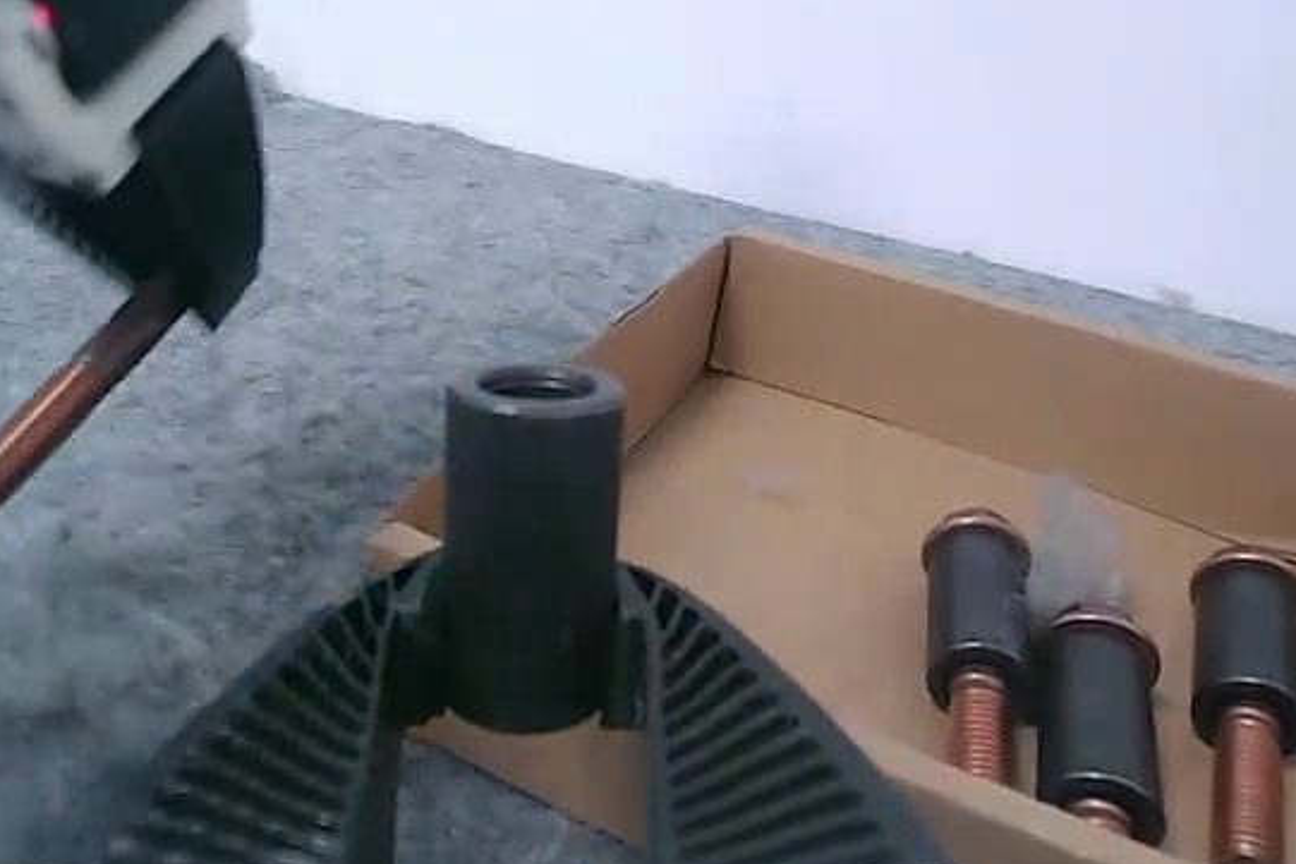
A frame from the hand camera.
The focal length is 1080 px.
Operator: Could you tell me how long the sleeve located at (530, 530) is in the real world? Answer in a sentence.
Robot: The longest side of the sleeve located at (530, 530) is approximately 0.038 m.
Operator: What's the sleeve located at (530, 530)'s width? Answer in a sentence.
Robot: A grasp on the sleeve located at (530, 530) requires a jaw opening of about 0.018 m.
